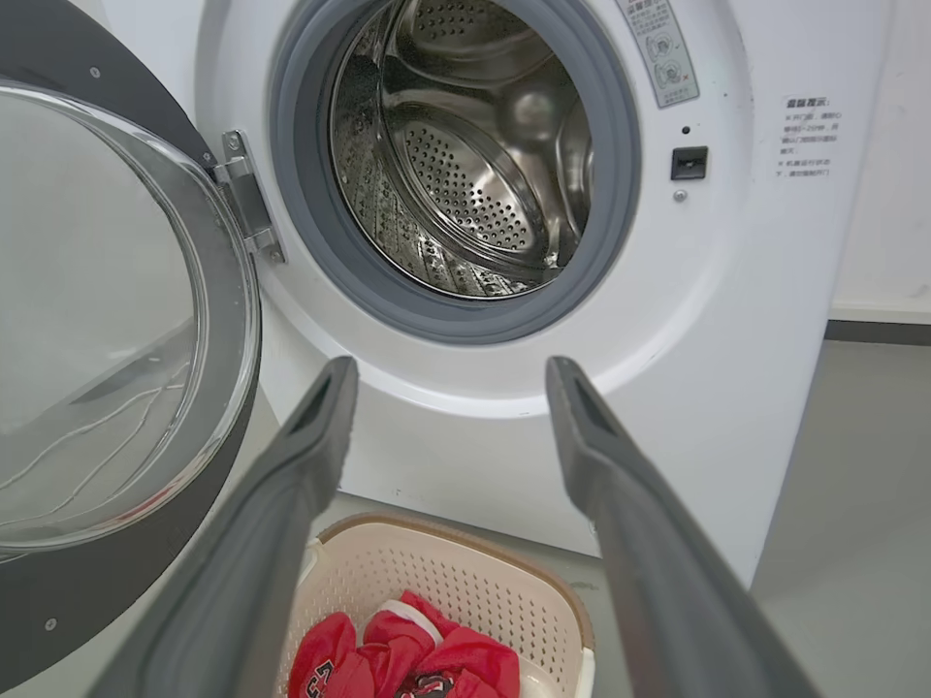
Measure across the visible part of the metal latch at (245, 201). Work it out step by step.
Real size ≈ 12.6 cm
Endpoints: (223, 134), (263, 254)
Size in the image = √((263 − 223)² + (254 − 134)²) = 126 px
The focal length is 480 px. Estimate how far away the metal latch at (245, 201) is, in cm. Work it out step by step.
Distance from the camera = focal length × real size ÷ size in the image = 480 × 12.6 ÷ 126 = 48.0 cm
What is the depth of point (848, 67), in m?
0.26
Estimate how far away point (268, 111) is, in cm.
45.4
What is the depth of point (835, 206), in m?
0.29
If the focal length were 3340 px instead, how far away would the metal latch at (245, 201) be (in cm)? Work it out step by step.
Distance from the camera = focal length × real size ÷ size in the image = 3340 × 12.6 ÷ 126 = 334.0 cm
